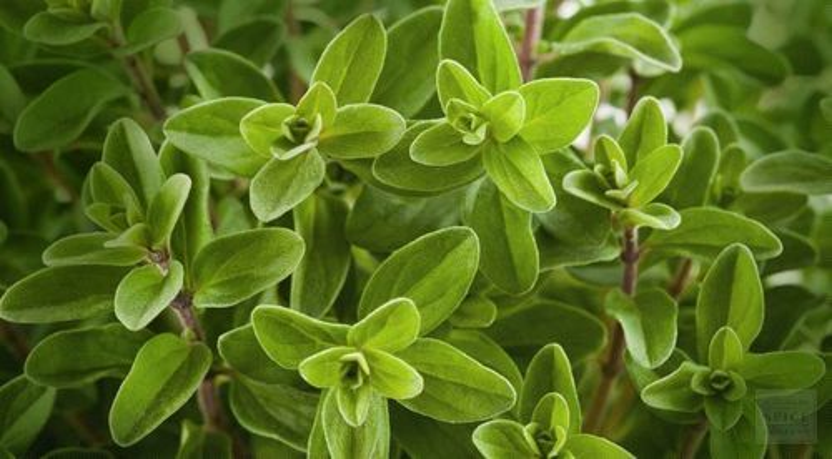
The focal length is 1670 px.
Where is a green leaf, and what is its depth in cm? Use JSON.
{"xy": [714, 235], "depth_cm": 20.2}
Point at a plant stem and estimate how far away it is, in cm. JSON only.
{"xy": [616, 335], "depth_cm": 21.6}
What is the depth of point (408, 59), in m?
0.207
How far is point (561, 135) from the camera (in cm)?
19.3
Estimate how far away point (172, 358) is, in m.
0.193
